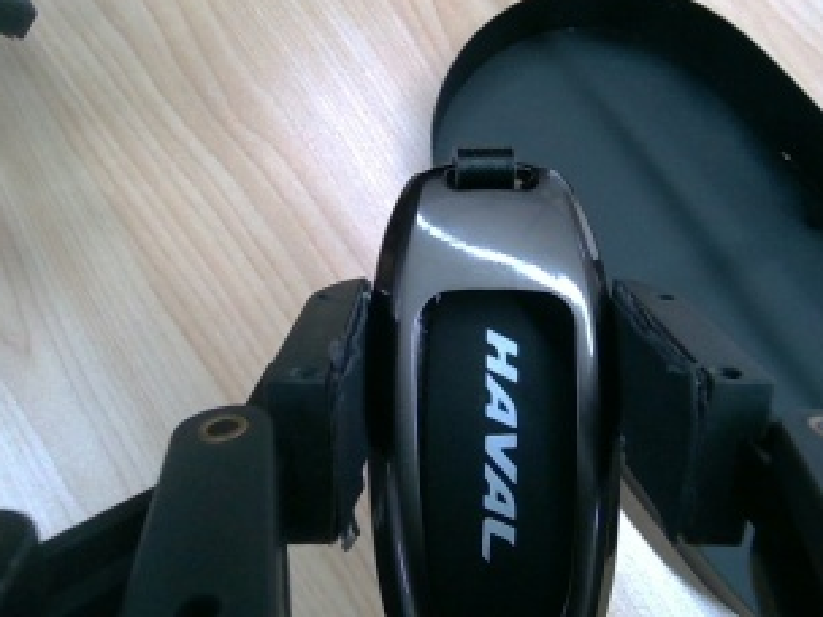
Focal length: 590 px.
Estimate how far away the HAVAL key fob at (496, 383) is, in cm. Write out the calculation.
Actual span ≈ 3.2 cm
Opposite edges: (368, 387), (598, 381)
Span in pixels = √((598 − 368)² + (387 − 381)²) = 230 px
Depth = focal length × actual span ÷ span in pixels = 590 × 3.2 ÷ 230 = 8.2 cm
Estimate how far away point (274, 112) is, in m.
0.264
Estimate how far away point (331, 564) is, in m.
0.222
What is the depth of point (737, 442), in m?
0.066
